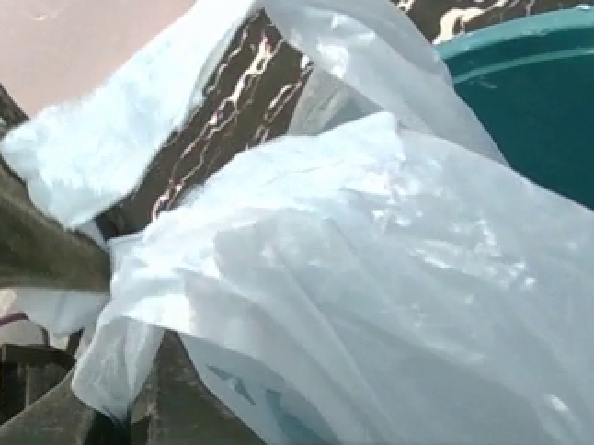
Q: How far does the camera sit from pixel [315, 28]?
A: 15.9 cm, roughly.
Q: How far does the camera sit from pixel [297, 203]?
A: 13.3 cm, roughly.
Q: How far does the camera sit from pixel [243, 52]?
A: 73.4 cm, roughly.
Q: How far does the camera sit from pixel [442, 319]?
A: 12.9 cm, roughly.
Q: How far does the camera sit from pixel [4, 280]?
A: 17.1 cm, roughly.
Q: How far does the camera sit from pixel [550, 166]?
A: 25.6 cm, roughly.
